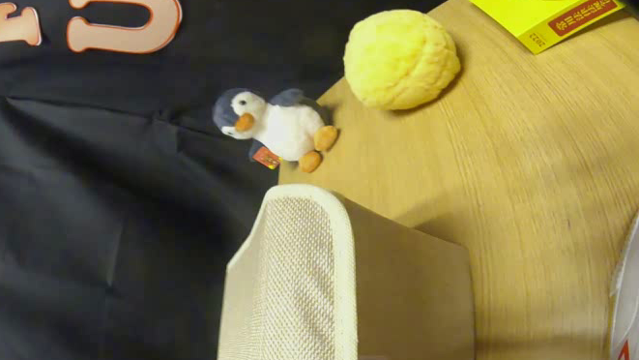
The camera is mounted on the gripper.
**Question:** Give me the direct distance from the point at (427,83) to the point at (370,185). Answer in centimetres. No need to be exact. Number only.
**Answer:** 19

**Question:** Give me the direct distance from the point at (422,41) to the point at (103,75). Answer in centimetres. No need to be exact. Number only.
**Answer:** 82

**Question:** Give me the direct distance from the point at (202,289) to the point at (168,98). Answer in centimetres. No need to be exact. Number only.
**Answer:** 68

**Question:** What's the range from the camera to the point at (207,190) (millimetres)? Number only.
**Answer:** 971

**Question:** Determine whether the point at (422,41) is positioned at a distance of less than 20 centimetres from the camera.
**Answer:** nope

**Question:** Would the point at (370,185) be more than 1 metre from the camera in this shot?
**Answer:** nope

